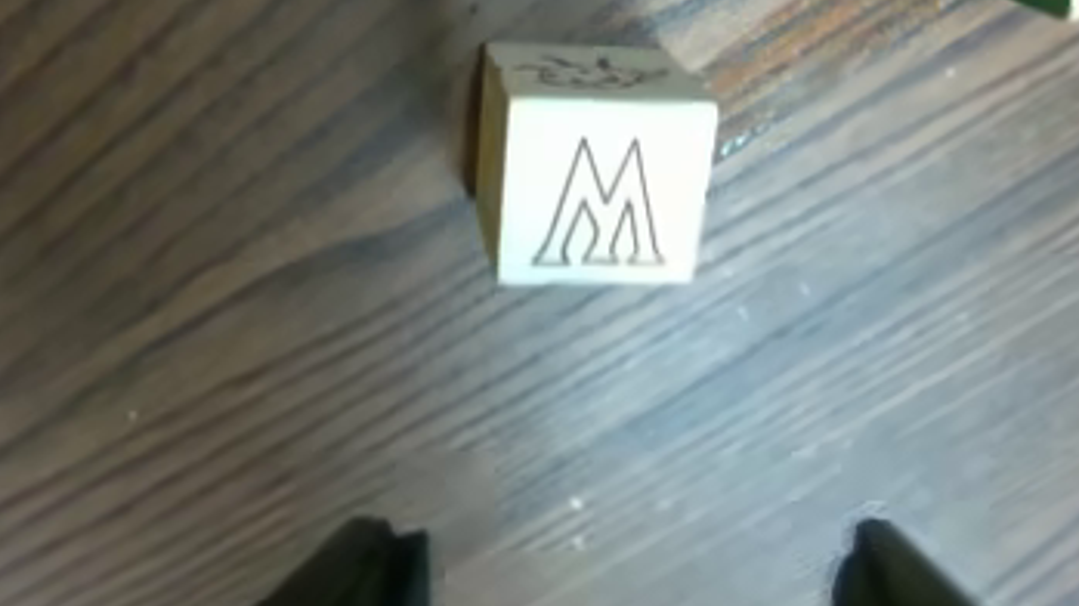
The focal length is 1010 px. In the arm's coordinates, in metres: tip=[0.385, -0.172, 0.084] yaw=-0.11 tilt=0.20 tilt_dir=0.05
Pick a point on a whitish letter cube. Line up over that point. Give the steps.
Whitish letter cube: at (598, 137)
Where the gripper would land: (511, 283)
Gap right in the image: about 0.013 m
Gap up in the image: about 0.023 m
Image right, in the arm's axes = (cos(yaw), sin(yaw)) = (cos(-0.11), sin(-0.11)) = (0.994, -0.110)
Image up, in the arm's axes = (-sin(yaw), cos(yaw)) = (0.110, 0.994)
Move = gap right * image right + gap up * image up = 0.013 * (0.994, -0.110) + 0.023 * (0.110, 0.994) = (0.015, 0.021) m
Goal = tip + move = (0.385, -0.172) + (0.015, 0.021) = (0.400, -0.151) m
Length of the move = sqrt(0.015^2 + 0.021^2) = 0.026 m
Lined up before moving (within 0.02 m)? 0.026 >= 0.02, so no
